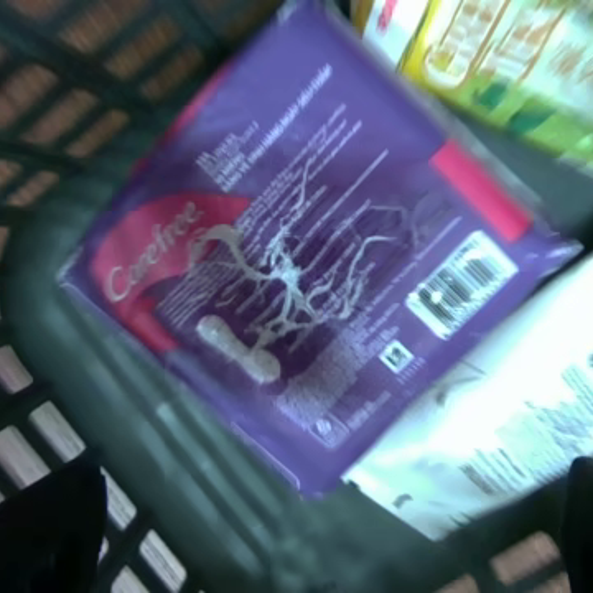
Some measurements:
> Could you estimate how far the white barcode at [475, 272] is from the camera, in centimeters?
About 18 centimeters.
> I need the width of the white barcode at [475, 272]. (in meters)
About 0.02 meters.
